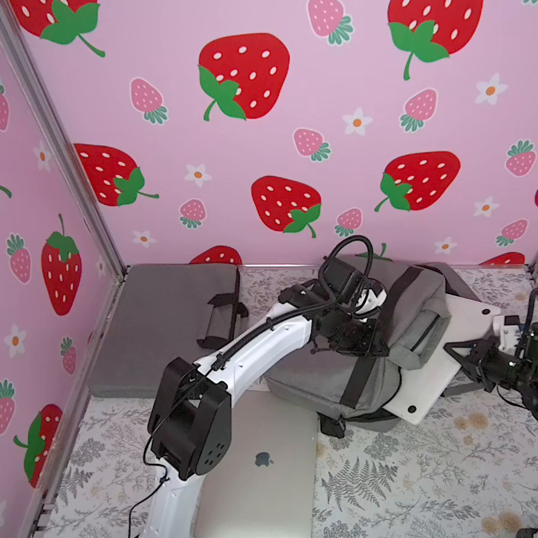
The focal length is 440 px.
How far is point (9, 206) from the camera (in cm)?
81.0
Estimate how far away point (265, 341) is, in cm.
59.1
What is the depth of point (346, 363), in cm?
89.0
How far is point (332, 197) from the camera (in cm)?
110.8
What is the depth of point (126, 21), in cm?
81.5
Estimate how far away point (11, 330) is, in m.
0.83
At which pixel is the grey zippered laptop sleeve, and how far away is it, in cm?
(155, 310), 108.8 cm
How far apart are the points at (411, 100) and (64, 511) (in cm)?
106.9
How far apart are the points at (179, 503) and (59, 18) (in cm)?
86.4
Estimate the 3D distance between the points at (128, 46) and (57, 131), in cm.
24.3
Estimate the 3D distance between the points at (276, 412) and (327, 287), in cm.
37.6
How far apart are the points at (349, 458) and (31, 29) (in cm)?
101.7
